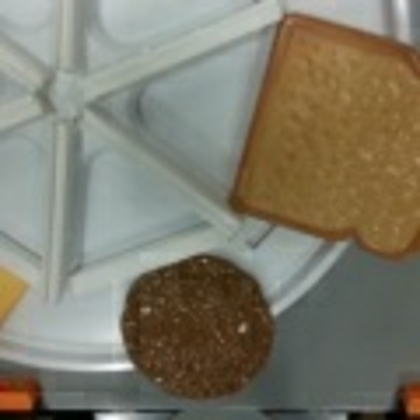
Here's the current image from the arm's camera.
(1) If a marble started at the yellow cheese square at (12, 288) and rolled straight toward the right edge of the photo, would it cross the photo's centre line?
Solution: yes
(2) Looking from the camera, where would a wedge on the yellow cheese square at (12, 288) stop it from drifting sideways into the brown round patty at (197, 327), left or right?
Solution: right
